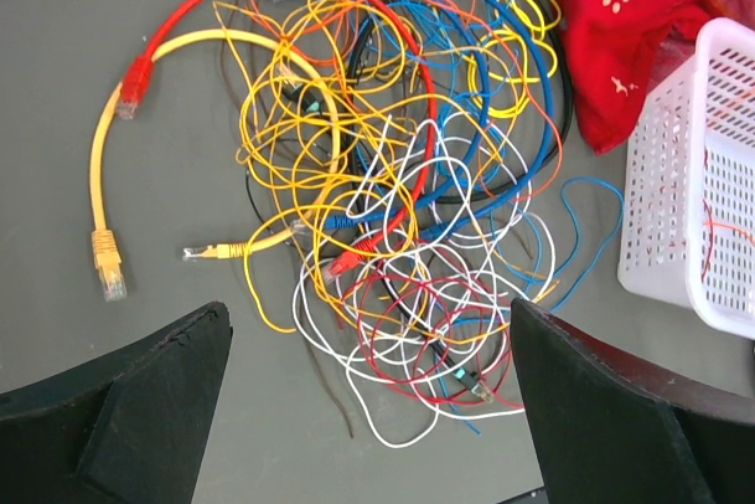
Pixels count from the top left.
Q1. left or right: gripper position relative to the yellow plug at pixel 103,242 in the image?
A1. Right

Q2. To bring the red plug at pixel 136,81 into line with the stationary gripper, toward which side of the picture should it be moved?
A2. Right

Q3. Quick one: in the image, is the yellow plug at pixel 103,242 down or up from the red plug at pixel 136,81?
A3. Down

